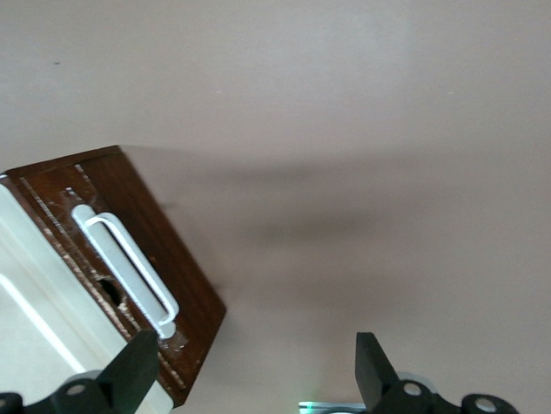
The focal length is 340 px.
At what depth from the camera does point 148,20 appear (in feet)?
1.604

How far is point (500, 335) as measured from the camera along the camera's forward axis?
0.580 meters

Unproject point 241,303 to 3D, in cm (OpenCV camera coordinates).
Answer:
(-6.4, 18.2, 63.2)

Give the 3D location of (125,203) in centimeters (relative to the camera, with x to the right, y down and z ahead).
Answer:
(-22.6, -0.5, 51.0)

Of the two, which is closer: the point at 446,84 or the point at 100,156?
the point at 446,84

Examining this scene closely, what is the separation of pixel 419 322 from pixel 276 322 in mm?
260

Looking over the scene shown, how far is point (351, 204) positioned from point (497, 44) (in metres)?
0.286

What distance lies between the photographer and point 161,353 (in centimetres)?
44.1

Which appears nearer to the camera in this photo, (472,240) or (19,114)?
(472,240)

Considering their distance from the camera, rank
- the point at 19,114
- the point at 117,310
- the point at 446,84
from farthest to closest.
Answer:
the point at 19,114
the point at 446,84
the point at 117,310

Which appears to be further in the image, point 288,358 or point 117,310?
point 288,358

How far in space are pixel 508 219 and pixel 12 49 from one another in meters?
0.810

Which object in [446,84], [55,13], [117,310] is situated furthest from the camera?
[55,13]

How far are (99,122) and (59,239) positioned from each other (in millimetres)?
243

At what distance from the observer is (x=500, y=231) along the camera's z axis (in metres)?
0.520

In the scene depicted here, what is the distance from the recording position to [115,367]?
114 mm

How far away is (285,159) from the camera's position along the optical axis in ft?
1.737

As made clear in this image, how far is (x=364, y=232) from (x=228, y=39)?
35.8cm

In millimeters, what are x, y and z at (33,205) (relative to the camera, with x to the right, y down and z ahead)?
(-269, -2, 376)

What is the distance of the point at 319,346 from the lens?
64.1cm

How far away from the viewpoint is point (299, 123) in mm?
508

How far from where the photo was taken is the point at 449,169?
500 mm

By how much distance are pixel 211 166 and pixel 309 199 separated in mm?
168
